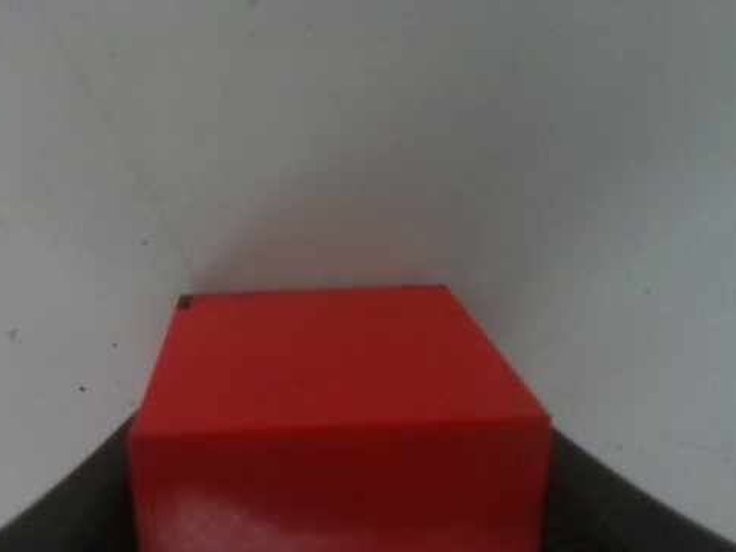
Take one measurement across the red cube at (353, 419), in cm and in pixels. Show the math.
True size: about 5.5 cm
Endpoints: (135, 419), (548, 419)
Size in the image = 548 - 135 = 413 px
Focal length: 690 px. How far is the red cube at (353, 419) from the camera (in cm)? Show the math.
Depth = focal length * true size / size in the image = 690 * 5.5 / 413 = 9.2 cm
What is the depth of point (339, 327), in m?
0.12
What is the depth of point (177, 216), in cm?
12.9
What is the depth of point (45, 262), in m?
0.13
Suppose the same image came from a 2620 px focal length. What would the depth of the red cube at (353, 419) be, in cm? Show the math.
Depth = focal length * true size / size in the image = 2620 * 5.5 / 413 = 34.9 cm
